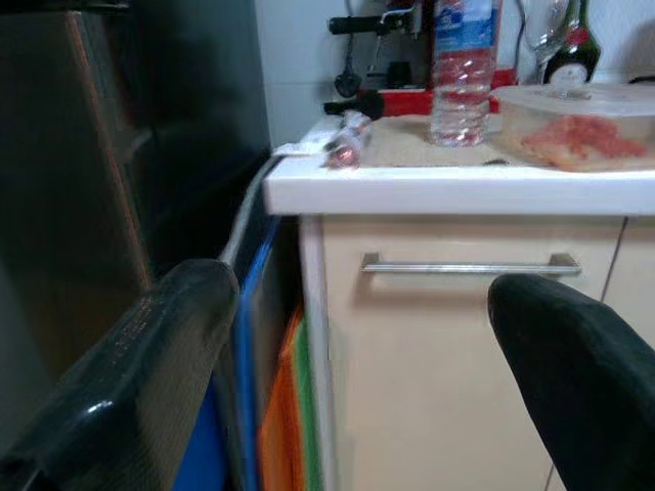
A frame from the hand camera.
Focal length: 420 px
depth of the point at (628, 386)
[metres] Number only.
0.060

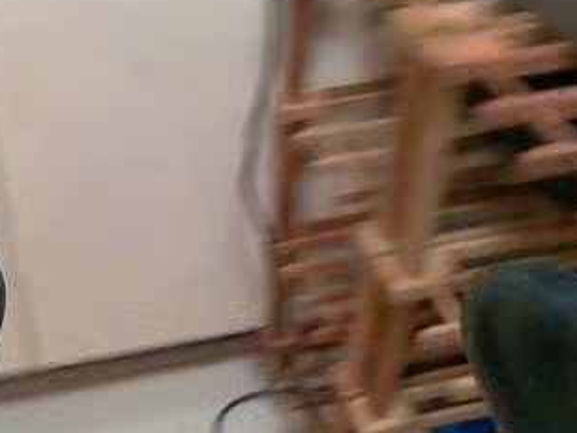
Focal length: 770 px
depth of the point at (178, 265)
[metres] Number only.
0.906

